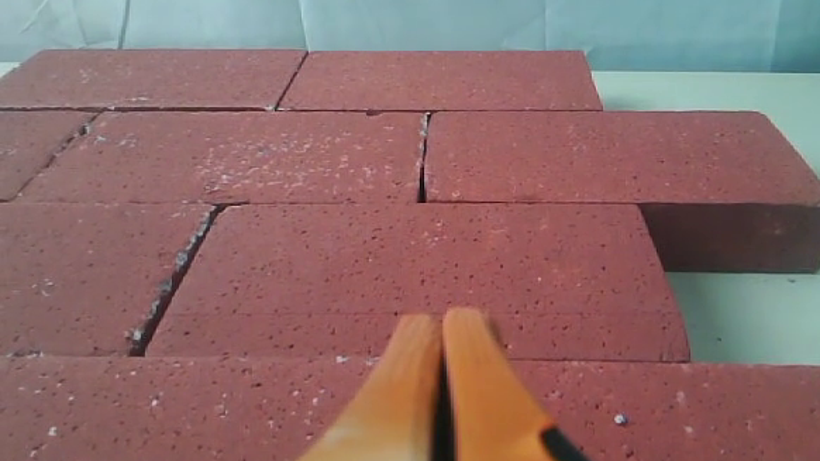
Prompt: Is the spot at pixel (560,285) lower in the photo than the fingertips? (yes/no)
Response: No.

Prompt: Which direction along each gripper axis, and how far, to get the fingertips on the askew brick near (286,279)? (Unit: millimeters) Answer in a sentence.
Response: The TCP reaches the askew brick near (286,279) after a tool-frame translation of 77 mm to the left, 94 mm down and 202 mm forward.

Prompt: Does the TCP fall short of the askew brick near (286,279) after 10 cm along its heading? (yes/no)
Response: yes

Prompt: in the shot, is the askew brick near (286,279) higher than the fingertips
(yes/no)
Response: Yes.

